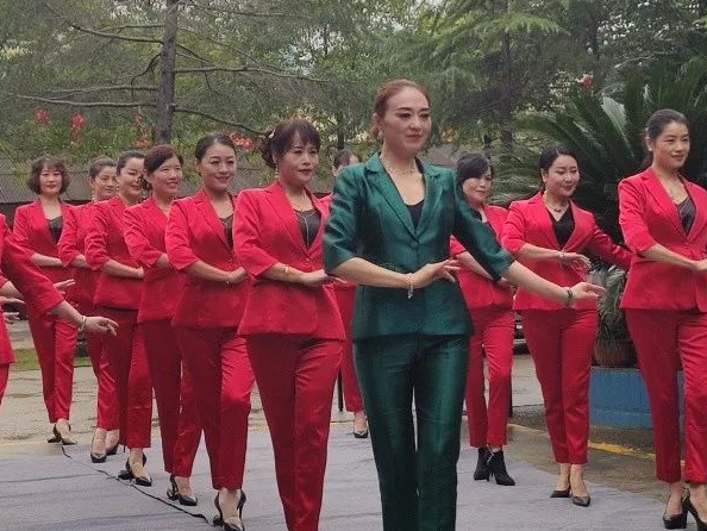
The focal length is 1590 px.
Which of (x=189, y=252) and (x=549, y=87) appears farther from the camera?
(x=549, y=87)

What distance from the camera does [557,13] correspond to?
27049mm

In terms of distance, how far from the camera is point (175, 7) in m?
22.0

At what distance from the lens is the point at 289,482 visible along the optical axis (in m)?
6.75

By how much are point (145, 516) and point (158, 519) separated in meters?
0.14

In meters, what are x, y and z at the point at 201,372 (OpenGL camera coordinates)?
(-0.76, -0.53, -7.93)

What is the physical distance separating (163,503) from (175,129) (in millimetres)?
16302

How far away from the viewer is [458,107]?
1086 inches

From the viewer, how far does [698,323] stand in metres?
7.48

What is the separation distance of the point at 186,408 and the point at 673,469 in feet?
8.31

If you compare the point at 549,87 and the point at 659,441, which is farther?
the point at 549,87

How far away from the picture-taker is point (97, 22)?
23120 mm

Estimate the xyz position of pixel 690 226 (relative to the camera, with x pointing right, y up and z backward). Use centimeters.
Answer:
(159, 18, -753)

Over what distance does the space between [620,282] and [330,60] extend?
12504 mm

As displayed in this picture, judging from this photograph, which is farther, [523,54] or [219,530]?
[523,54]

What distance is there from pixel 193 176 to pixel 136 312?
20.6 m

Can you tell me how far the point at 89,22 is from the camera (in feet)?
75.3

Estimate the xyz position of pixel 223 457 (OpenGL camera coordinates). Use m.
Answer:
(-0.62, -0.92, -7.65)

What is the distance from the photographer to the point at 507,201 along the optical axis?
12454 millimetres

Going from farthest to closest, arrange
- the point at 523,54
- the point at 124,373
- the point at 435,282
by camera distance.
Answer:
1. the point at 523,54
2. the point at 124,373
3. the point at 435,282

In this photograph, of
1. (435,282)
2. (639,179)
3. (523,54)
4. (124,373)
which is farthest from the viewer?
(523,54)

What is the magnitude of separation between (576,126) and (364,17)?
39.5 ft

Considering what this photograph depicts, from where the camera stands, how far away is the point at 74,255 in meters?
10.4
